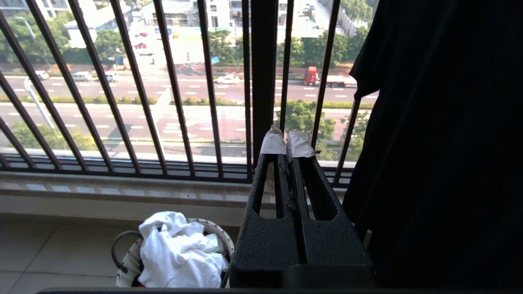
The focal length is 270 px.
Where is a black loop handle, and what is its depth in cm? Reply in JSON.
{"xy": [122, 235], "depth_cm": 91.0}
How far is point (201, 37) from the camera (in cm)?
83.8
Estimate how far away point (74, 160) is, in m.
1.284
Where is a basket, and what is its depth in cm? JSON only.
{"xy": [128, 266], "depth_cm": 91.9}
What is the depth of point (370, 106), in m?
0.975
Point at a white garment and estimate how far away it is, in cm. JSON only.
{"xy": [184, 261], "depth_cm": 82.9}
